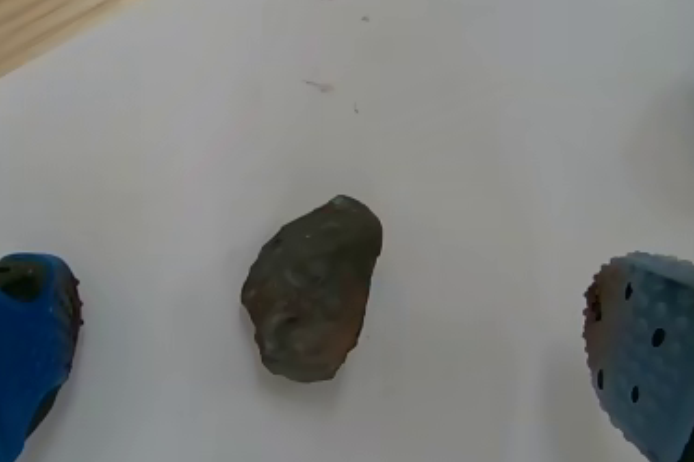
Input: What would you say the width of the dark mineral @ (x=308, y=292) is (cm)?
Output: 1.8
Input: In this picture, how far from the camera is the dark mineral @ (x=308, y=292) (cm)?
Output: 10.7
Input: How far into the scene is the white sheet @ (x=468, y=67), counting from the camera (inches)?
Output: 5.4
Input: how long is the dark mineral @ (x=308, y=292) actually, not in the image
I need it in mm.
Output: 28
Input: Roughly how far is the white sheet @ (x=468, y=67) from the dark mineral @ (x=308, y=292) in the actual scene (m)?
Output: 0.062
